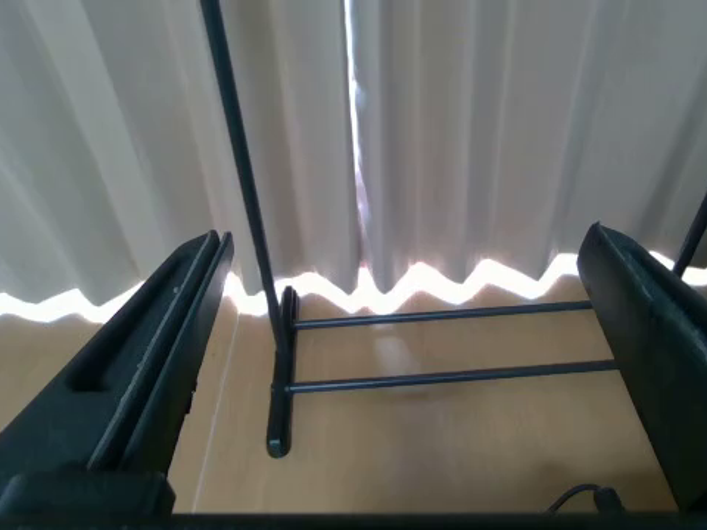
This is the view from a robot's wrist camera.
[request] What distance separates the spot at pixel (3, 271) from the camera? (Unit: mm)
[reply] 1113 mm.
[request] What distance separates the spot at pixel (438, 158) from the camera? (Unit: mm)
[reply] 924 mm.
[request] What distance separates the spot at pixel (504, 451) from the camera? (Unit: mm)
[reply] 833 mm.
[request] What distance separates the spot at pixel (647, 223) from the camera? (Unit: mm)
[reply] 1031 mm.
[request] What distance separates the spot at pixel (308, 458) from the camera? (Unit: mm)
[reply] 853 mm.
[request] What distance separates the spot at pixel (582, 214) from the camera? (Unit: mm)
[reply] 1021 mm.
